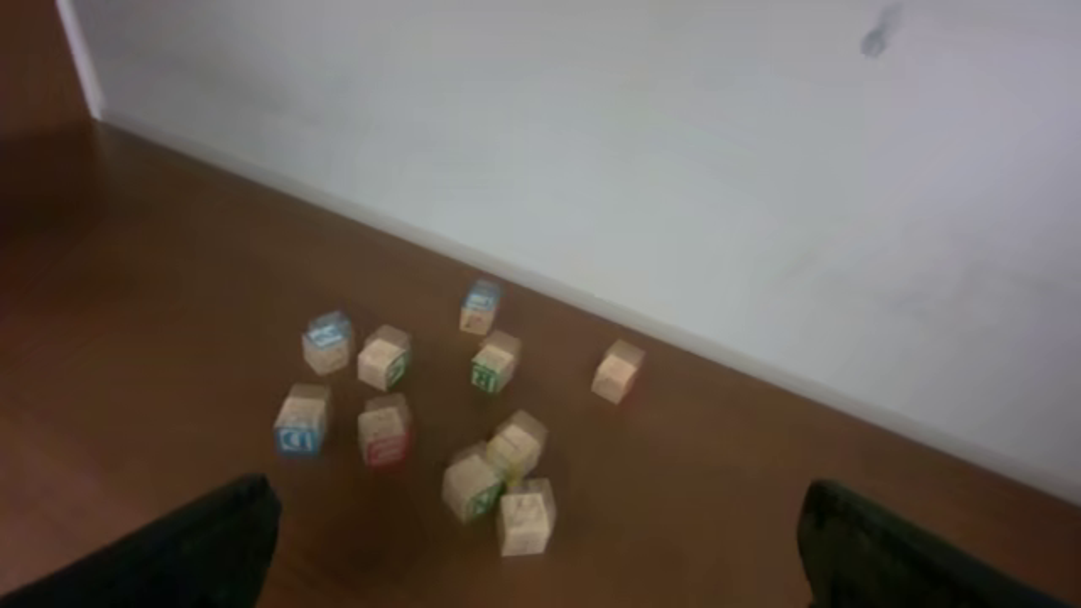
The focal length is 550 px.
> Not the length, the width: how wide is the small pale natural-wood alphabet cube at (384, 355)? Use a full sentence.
A gripper closing on the small pale natural-wood alphabet cube at (384, 355) needs an opening of about 3.9 centimetres.
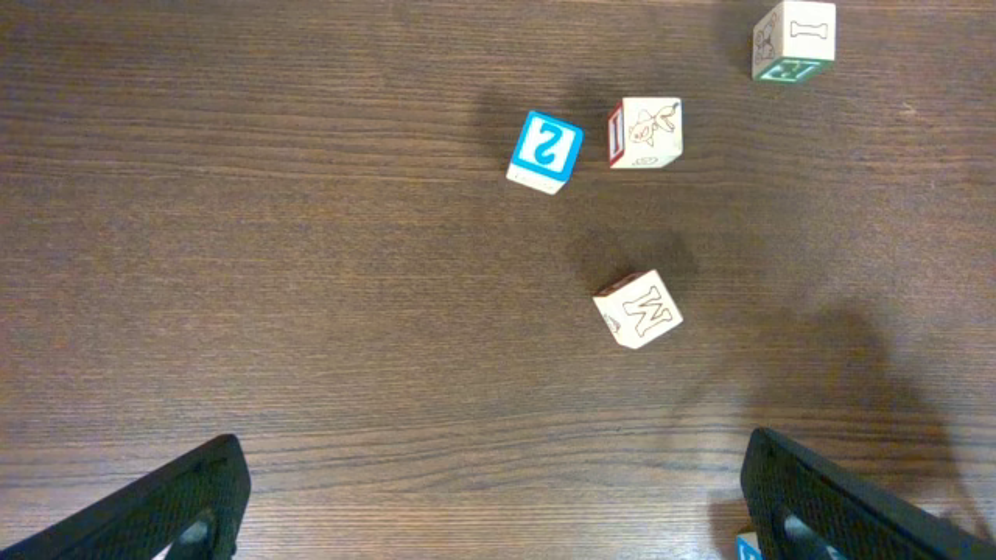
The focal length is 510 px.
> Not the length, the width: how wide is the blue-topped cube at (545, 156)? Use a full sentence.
A gripper closing on the blue-topped cube at (545, 156) needs an opening of about 3.0 centimetres.
